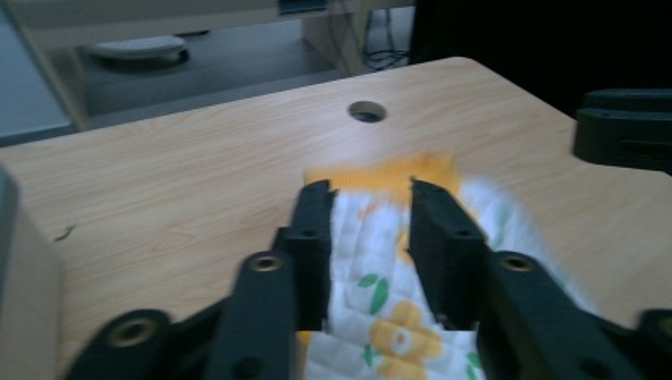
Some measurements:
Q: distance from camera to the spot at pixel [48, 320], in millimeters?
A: 208 millimeters
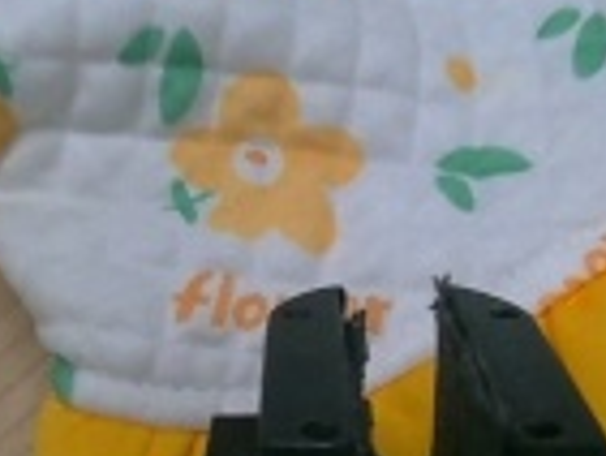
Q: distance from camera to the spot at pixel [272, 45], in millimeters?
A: 156 millimeters
